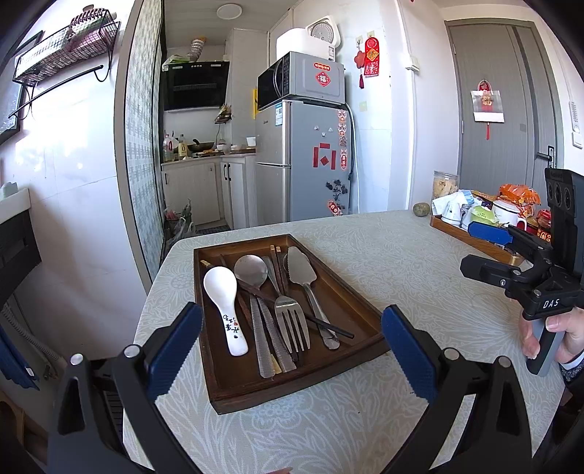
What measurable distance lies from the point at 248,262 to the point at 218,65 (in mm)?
2485

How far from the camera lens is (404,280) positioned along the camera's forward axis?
0.307 meters

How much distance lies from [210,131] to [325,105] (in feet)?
5.891

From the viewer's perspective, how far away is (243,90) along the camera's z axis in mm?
1854

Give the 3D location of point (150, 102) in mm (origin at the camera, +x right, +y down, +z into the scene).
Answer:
(-1029, -1021, 1175)

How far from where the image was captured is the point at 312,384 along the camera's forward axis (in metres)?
0.159

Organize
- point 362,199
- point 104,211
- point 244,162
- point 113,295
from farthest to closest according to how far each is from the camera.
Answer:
point 244,162 > point 362,199 > point 113,295 > point 104,211

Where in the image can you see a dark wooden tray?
(234,387)

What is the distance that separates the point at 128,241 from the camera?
1.829ft

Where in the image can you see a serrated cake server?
(303,272)

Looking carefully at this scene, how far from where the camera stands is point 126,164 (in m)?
0.682

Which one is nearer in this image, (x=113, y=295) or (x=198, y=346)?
(x=198, y=346)

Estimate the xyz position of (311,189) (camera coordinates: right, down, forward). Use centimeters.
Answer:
(10.6, -25.0, 106.0)

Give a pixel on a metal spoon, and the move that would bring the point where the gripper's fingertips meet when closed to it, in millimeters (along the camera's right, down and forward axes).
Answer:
(252, 268), offset (-51, 3, 172)

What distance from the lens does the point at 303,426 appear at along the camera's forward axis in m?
0.127

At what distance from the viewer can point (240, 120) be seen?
77.32 inches

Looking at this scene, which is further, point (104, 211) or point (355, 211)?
point (355, 211)

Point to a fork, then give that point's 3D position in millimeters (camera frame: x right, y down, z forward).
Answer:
[290,321], at (1, 76, 205)

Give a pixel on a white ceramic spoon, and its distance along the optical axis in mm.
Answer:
[225, 305], 237 mm

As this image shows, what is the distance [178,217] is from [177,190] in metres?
0.332

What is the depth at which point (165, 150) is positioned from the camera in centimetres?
178.8

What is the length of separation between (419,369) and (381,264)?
31.5 cm
